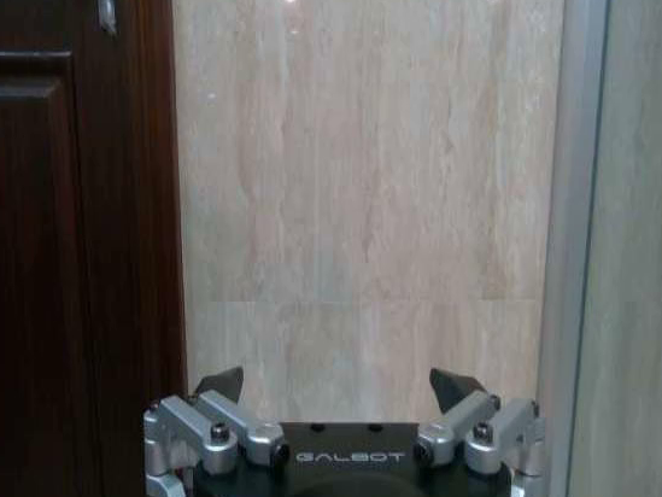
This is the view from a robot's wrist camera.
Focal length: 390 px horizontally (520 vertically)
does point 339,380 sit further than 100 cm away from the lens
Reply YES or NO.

NO

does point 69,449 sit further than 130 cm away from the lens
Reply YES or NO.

NO

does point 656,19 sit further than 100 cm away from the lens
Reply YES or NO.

NO

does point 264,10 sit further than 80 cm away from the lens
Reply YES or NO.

NO

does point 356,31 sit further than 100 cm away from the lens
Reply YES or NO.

NO

